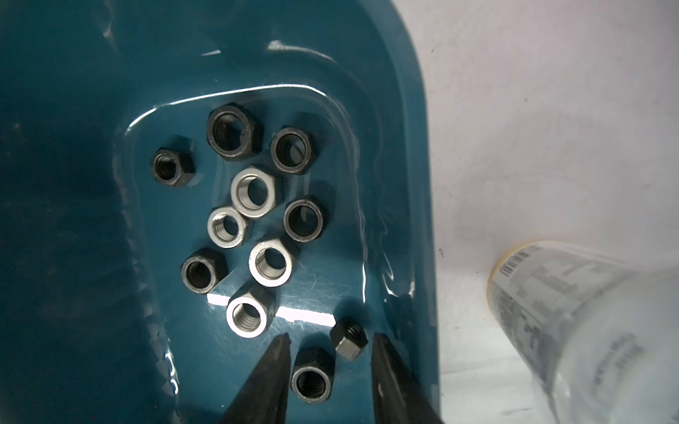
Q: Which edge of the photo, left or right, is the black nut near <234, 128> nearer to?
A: left
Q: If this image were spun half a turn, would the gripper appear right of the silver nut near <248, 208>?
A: no
